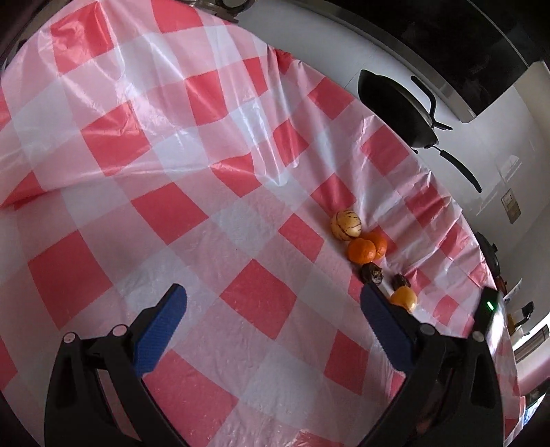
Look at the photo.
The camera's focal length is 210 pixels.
1. Along the viewing direction, how far away is the cloth at (172, 144)? Give it in cm. Digits only.
18.5
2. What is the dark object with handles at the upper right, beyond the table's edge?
A black pan.
3. Where along the depth axis is the black wok at (395, 110), counting from the camera? Give it in cm. Digits only.
40.9
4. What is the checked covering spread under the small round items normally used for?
Covering and protecting a table.
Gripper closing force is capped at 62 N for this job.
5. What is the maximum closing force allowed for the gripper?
The gripper's closing force is capped at 62 N.
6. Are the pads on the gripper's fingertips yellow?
No, they are blue.
7. Depth reading at the fruits at (361, 250)? Give it in cm. Digits only.
26.7
